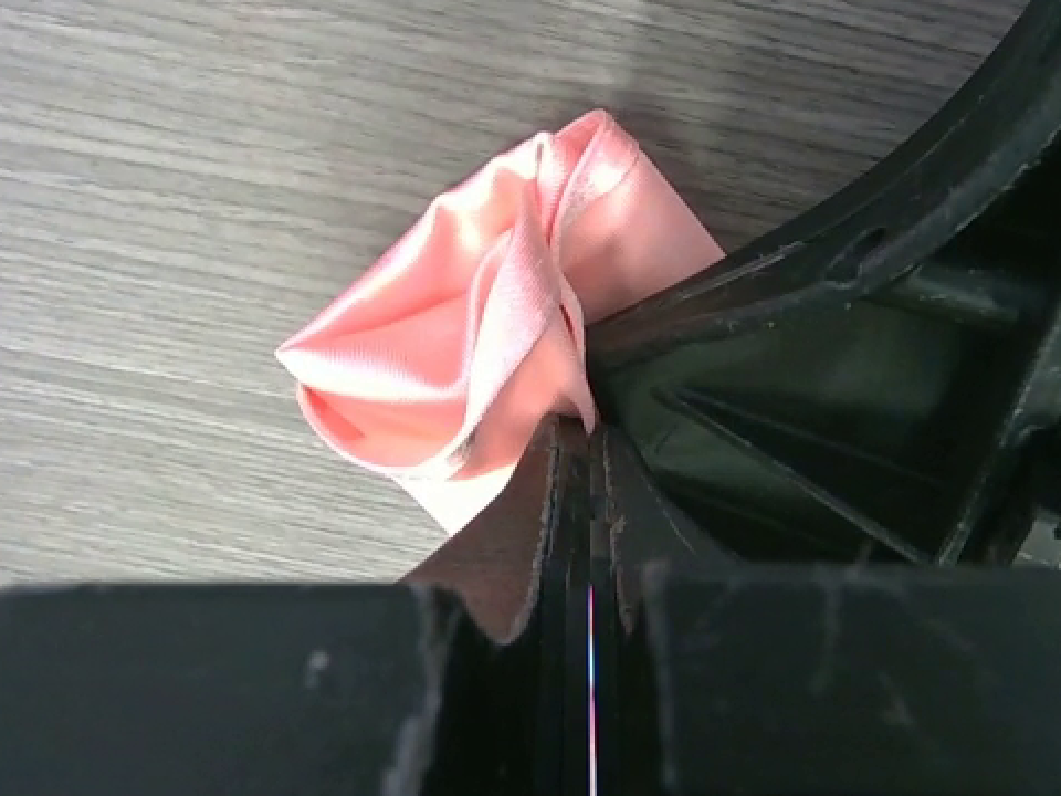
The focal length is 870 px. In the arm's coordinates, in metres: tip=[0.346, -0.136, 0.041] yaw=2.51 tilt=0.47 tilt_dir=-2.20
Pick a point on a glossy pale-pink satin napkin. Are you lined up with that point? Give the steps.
Glossy pale-pink satin napkin: pixel (429, 372)
Where the gripper would land: (587, 372)
Offset right in the picture ≈ -0.027 m
Offset up in the picture ≈ 0.011 m
Picture right, in the arm's axes = (cos(yaw), sin(yaw)) = (cos(2.51), sin(2.51)) = (-0.807, 0.590)
Picture up, in the arm's axes = (-sin(yaw), cos(yaw)) = (-0.590, -0.807)
Move = offset right × picture right + offset up × picture up = -0.027 × (-0.807, 0.590) + 0.011 × (-0.590, -0.807) = (0.015, -0.025) m
Goal = tip + move = (0.346, -0.136) + (0.015, -0.025) = (0.361, -0.161) m
Length of the move = √(0.015² + (-0.025)²) = 0.029 m
Lined up (within 0.02 m)? 0.029 ≥ 0.02, so no
